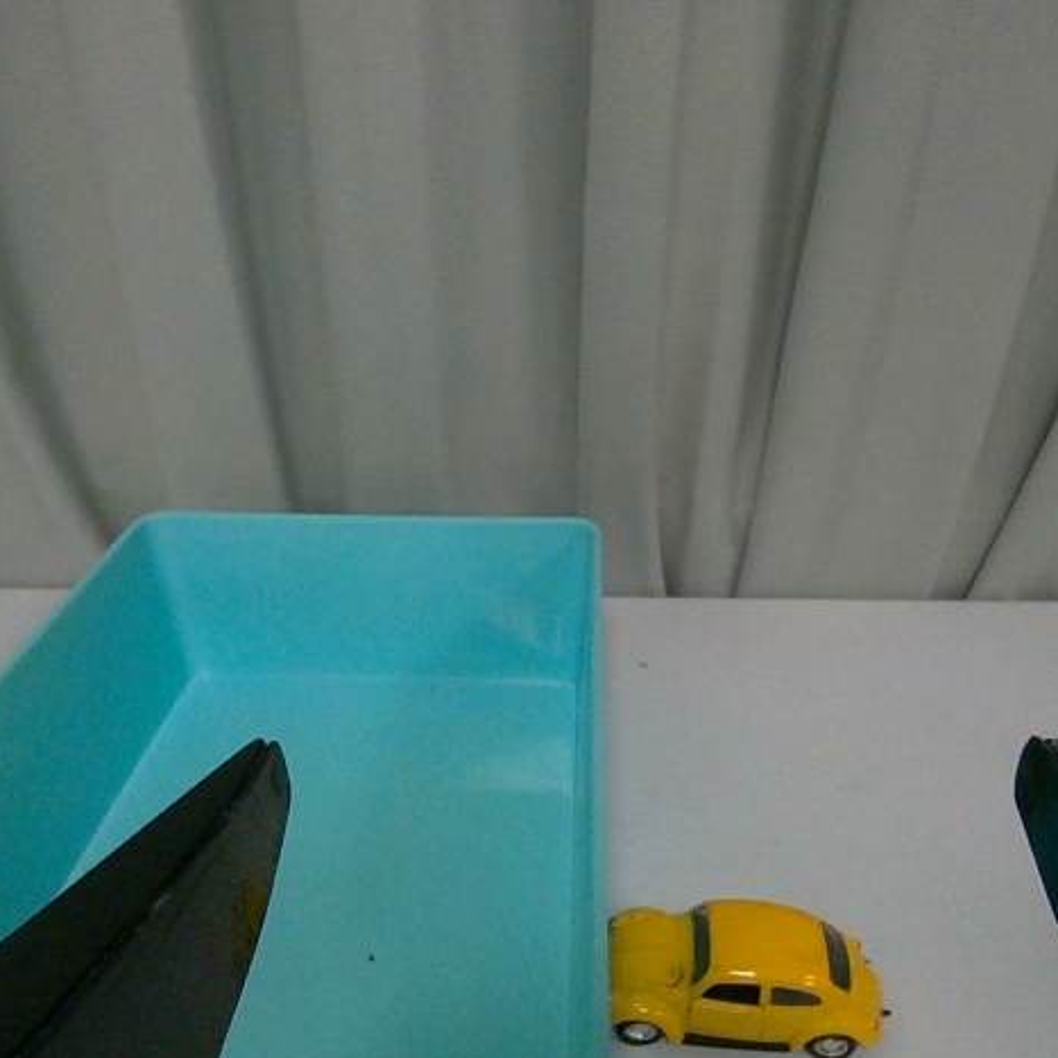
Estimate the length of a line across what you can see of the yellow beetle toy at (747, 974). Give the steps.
Physical size ≈ 5.0 cm
Edges: (741, 1044), (755, 900)
Size in pixels = sqrt((755 - 741)^2 + (1044 - 900)^2) = 145 px
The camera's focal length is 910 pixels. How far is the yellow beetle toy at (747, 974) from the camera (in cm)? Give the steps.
Depth = focal length * physical size / size in pixels = 910 * 5.0 / 145 = 31.4 cm
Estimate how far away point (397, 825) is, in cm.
41.5
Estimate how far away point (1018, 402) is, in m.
0.50
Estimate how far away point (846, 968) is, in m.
0.32
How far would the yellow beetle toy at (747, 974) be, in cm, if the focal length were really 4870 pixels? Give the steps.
Depth = focal length * physical size / size in pixels = 4870 * 5.0 / 145 = 167.9 cm
